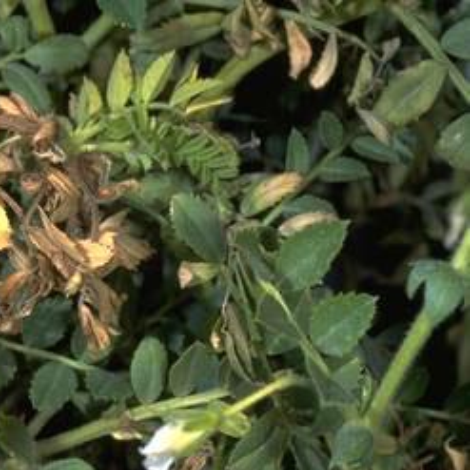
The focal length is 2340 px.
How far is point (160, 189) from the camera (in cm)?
42.7
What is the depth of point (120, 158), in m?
0.423
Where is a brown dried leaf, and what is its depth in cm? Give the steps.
Pixel: (297, 50)
Opposite edges: (293, 21), (299, 75)
Apparent span = sqrt((299 - 293)^2 + (75 - 21)^2) = 54 px
Real span ≈ 1.0 cm
Depth = focal length * real span / apparent span = 2340 * 1.0 / 54 = 43.3 cm
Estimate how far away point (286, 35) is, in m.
0.451
